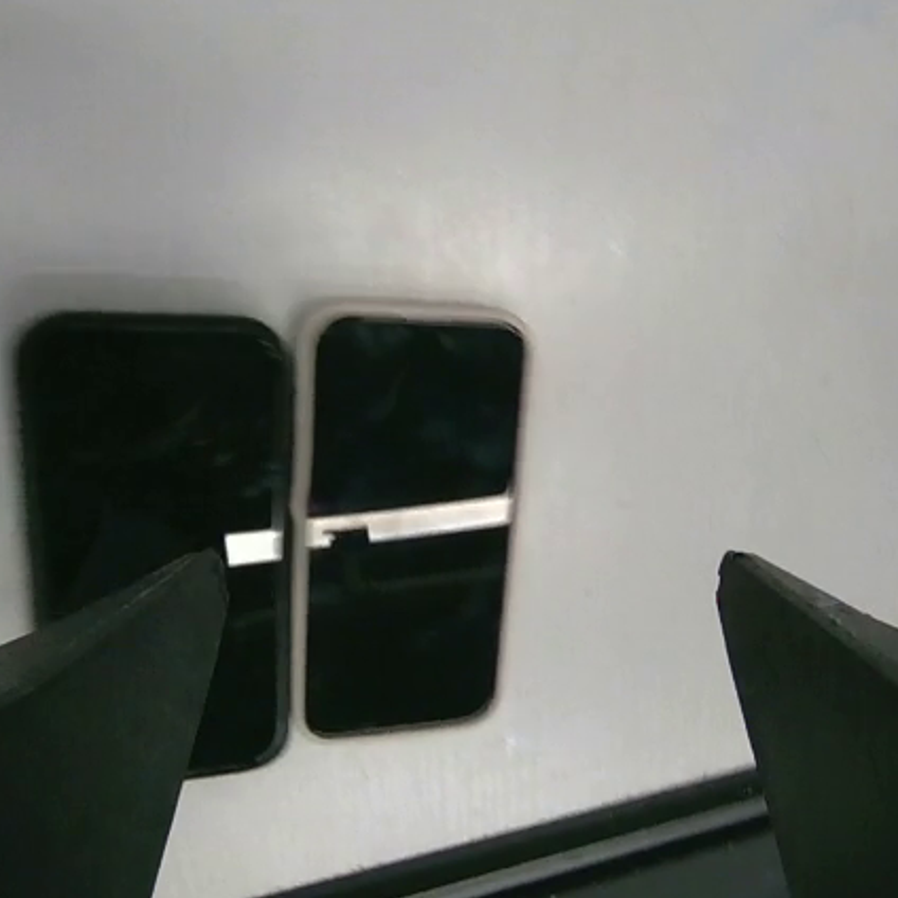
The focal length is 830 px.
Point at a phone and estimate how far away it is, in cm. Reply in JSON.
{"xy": [151, 414], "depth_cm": 23.5}
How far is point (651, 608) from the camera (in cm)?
32.6
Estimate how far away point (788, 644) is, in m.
0.116
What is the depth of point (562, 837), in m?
0.347
